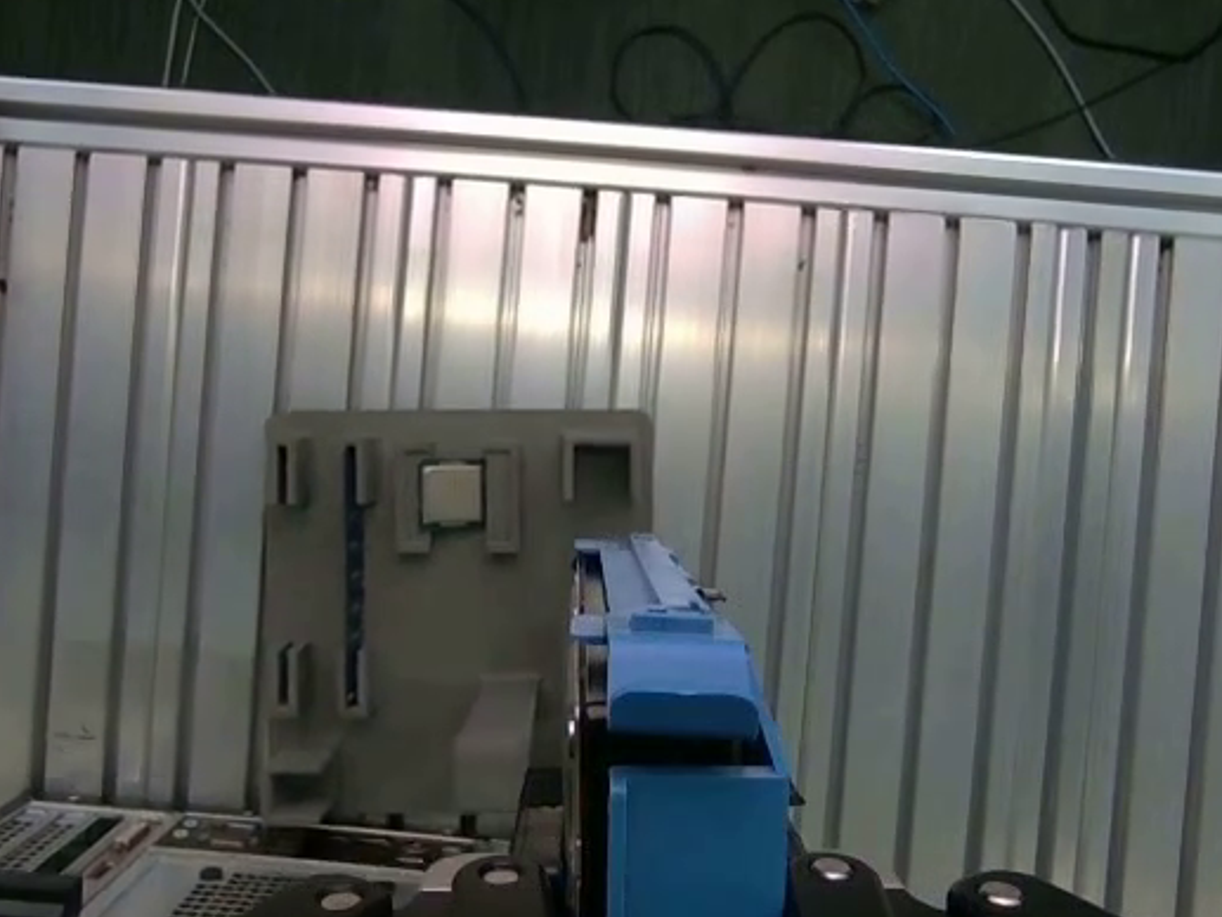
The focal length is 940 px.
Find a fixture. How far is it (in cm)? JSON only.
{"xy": [452, 580], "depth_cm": 50.4}
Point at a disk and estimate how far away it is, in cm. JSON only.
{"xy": [665, 745], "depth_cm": 11.8}
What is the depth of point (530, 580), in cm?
50.5
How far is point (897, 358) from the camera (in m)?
0.515
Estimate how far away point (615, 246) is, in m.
0.515
